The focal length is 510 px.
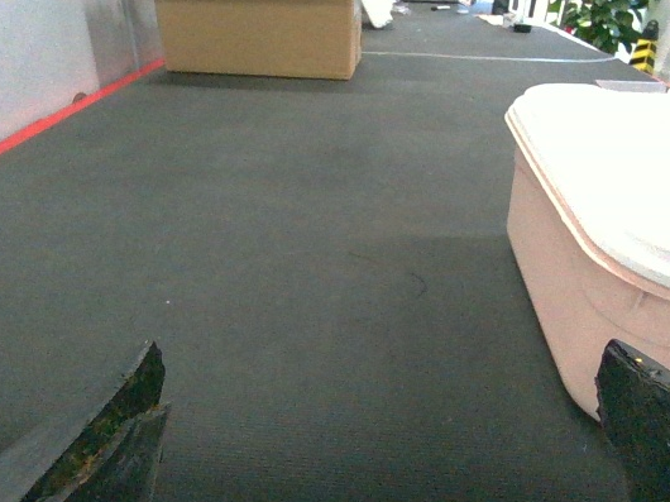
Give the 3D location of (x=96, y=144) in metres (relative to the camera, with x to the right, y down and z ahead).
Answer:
(-0.384, -0.171, 0.819)

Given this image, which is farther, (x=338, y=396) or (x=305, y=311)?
(x=305, y=311)

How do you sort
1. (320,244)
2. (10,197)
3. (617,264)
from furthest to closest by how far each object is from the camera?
(10,197) > (320,244) > (617,264)

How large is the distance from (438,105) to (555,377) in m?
0.759

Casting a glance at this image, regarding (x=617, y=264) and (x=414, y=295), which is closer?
(x=617, y=264)

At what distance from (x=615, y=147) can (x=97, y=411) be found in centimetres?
37.8

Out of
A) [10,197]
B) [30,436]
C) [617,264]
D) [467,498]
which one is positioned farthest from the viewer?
[10,197]

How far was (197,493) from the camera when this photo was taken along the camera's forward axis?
0.328 meters

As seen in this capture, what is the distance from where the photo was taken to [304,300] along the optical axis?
0.470m

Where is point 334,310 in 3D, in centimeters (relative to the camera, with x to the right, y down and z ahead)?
(-0.1, 5.3, 45.7)

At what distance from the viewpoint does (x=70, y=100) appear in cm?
102.6

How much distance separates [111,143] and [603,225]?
76.7 centimetres

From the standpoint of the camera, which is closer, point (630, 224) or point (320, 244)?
point (630, 224)

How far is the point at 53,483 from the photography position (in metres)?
0.067

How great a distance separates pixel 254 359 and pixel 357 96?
0.802 metres

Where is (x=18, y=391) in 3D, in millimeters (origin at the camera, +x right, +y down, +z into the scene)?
(-234, 104, 377)

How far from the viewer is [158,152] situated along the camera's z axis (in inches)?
31.31

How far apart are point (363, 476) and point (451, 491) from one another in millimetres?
57

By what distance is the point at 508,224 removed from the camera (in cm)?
53.0

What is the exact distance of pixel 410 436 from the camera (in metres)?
0.349

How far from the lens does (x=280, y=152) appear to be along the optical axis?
795 mm

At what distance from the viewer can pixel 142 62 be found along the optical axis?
1339mm

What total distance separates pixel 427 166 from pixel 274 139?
26.1 centimetres
